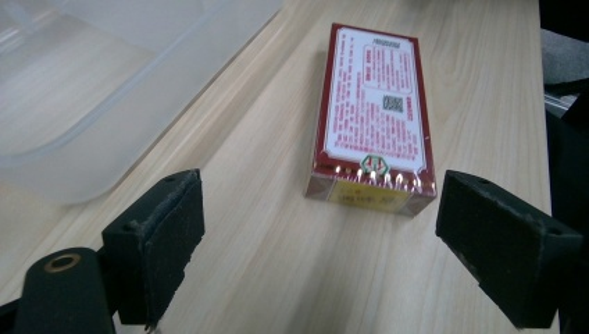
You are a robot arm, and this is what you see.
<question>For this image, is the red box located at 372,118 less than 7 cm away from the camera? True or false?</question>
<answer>false</answer>
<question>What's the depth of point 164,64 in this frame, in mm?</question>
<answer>131 mm</answer>
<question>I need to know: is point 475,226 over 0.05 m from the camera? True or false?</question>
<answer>true</answer>
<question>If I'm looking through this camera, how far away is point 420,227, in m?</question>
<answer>0.154 m</answer>
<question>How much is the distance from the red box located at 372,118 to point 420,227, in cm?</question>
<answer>6.1 cm</answer>
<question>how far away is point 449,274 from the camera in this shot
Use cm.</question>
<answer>14.3 cm</answer>
